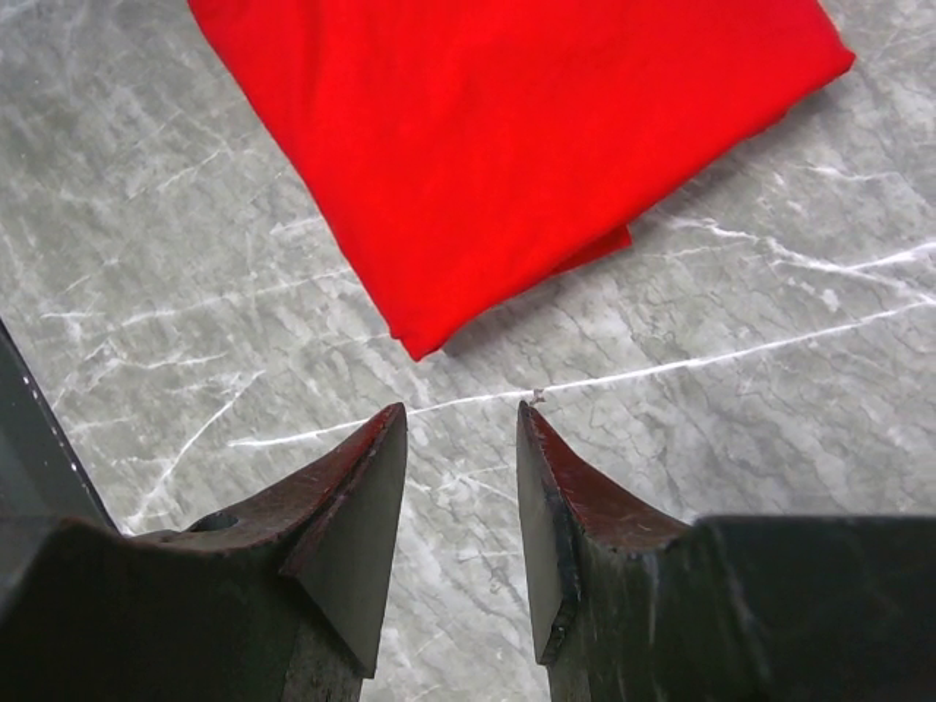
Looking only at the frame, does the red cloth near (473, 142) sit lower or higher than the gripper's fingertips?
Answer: Higher.
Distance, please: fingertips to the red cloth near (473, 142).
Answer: 13.2 centimeters.
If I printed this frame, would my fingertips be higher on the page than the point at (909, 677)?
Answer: Yes.
